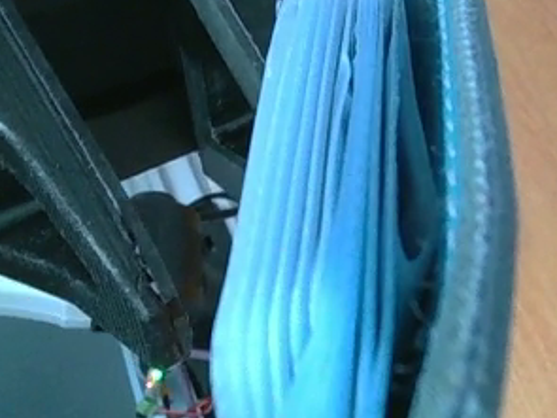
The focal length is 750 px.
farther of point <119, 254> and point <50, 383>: point <50, 383>
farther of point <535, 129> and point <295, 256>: point <535, 129>
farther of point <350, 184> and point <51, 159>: point <51, 159>
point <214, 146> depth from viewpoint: 0.163 m
